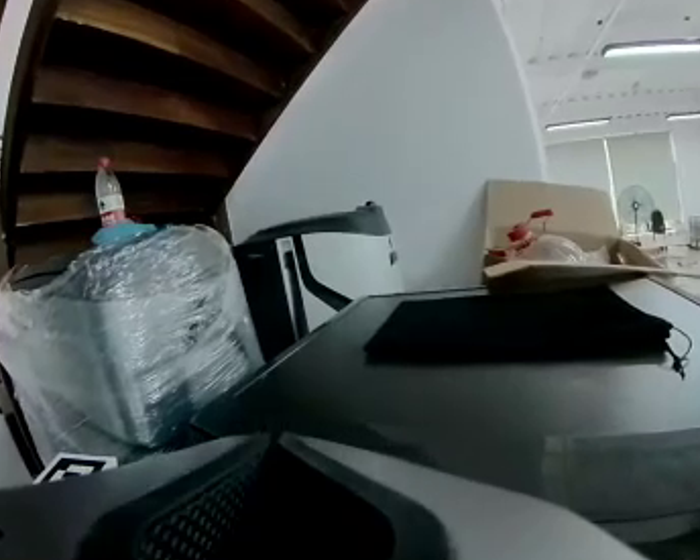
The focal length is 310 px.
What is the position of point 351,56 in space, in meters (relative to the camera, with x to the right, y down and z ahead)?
(0.050, -1.119, 1.373)

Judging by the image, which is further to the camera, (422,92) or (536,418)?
(422,92)

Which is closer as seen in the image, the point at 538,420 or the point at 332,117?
the point at 538,420

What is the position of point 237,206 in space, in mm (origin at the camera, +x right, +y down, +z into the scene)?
(-689, -466, 1794)

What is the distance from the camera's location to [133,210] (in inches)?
51.43

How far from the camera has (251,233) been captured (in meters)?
1.810

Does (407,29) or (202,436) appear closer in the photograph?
(202,436)

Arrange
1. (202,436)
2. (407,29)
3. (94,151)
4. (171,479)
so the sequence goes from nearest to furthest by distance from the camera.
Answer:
(171,479), (202,436), (94,151), (407,29)

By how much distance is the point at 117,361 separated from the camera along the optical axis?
0.432 m

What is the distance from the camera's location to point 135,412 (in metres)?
0.452

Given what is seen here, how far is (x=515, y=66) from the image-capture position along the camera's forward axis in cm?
122.0

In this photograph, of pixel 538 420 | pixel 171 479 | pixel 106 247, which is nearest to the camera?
pixel 171 479

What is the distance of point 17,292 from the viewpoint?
0.398 metres

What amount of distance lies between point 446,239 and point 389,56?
3.047 ft

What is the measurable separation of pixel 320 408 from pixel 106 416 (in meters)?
0.471

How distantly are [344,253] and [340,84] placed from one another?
949 millimetres

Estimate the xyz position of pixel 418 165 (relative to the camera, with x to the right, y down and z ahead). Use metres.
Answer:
(0.339, -0.544, 1.463)

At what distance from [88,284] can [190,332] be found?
22.4 centimetres

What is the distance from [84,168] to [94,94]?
30.4 cm

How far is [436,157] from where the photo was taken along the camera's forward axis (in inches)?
56.31

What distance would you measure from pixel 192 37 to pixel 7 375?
1.539 m

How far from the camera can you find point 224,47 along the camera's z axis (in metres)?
1.062

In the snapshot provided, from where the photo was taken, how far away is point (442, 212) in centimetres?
149.0
